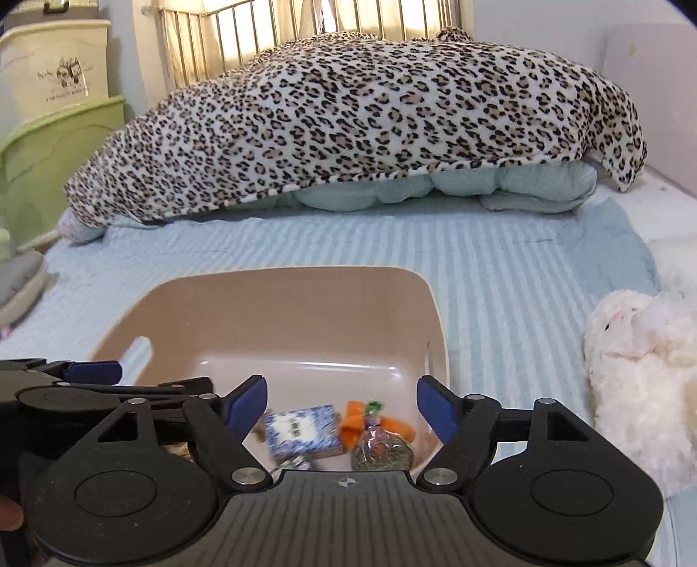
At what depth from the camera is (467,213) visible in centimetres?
63.3

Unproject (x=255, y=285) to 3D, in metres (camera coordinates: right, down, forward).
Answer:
(-0.094, -0.021, 0.321)

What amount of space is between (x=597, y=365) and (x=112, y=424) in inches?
13.78

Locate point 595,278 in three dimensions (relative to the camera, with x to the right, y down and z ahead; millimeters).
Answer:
(404, -45, 417)

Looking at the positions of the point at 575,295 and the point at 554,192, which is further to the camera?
the point at 554,192

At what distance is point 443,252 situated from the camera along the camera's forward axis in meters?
0.513

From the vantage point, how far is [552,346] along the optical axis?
32.7 cm

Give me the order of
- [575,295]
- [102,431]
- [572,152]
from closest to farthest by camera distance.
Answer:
[102,431] → [575,295] → [572,152]

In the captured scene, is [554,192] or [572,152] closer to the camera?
[572,152]

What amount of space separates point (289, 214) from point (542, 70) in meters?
0.623

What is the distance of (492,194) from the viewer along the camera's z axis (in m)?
0.643

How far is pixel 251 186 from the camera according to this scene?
0.652 m

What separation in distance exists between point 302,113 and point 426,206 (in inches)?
12.90

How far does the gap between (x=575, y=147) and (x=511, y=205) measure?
0.671ft

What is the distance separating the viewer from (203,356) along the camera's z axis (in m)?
0.375

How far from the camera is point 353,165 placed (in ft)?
1.937

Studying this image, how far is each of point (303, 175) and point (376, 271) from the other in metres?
0.421

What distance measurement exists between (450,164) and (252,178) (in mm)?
410

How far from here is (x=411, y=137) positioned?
536mm

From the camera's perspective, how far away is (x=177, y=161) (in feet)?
2.124

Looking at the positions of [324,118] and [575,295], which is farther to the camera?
[324,118]

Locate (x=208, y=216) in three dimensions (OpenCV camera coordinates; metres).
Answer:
(-0.345, -0.220, 0.730)

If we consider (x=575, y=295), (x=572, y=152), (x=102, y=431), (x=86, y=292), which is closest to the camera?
(x=102, y=431)
